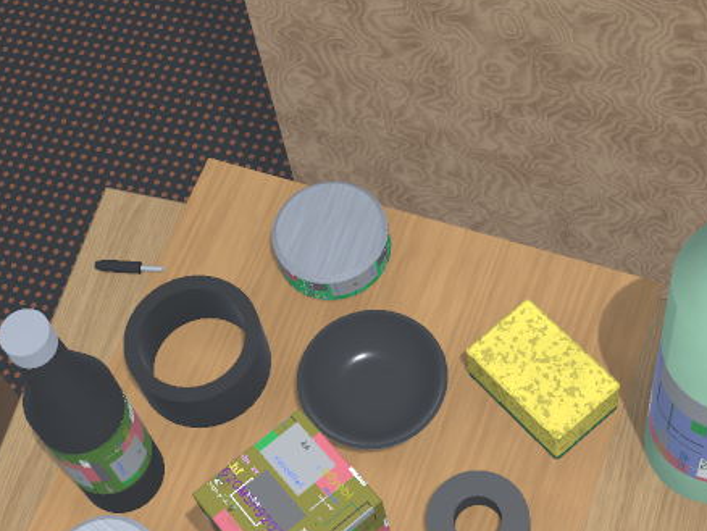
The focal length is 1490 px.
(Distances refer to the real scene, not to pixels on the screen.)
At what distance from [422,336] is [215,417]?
6.12 inches

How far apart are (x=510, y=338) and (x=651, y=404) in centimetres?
11.1

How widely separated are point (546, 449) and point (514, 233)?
2.244 ft

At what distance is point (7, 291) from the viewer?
215.4 centimetres

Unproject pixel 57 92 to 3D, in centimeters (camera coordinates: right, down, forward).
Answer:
(-46.1, -26.9, 231.3)

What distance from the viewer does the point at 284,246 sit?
1076mm

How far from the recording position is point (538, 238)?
1672 millimetres

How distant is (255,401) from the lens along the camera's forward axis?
3.474 feet

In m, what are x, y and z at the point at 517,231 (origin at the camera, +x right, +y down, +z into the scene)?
(0.183, -0.038, 1.673)

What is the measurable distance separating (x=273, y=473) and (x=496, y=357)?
246mm

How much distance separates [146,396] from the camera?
104.5 cm

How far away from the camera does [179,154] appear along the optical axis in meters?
2.23

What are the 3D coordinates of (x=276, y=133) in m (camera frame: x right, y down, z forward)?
(-0.115, -0.198, 2.232)

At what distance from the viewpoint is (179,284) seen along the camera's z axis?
1.06 meters

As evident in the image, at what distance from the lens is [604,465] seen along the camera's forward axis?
39.77 inches

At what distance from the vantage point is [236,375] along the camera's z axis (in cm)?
101.8
